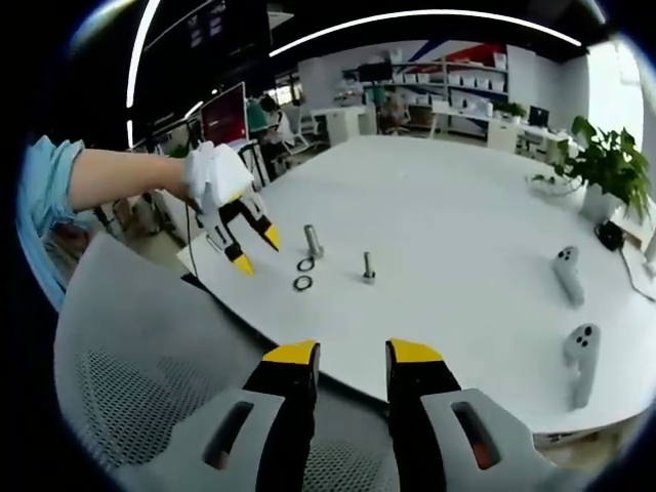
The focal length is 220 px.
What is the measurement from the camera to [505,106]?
2054mm

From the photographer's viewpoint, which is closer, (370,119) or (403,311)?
(403,311)

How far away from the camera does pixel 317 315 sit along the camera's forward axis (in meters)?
0.32

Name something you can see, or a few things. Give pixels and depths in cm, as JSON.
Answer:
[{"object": "stud", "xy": [313, 242], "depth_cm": 39.4}, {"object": "table", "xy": [461, 226], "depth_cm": 42.5}]

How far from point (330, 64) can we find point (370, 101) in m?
2.75

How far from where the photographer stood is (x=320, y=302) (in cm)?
33.2

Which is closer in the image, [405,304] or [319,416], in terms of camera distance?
[319,416]

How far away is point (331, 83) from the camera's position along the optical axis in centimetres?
498.1

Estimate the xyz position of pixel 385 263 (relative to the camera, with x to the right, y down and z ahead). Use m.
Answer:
(0.073, 0.033, 0.377)

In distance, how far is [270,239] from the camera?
32.4cm

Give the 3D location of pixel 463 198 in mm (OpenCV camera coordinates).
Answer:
(323, -127, 513)

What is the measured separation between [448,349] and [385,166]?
2.166 ft

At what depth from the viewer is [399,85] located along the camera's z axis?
4452 millimetres

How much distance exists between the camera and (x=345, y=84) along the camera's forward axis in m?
4.86

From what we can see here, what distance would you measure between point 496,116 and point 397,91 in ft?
10.71

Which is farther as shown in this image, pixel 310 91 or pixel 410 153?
pixel 310 91

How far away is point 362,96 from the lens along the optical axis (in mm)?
4775

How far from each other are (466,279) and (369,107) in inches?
170.07
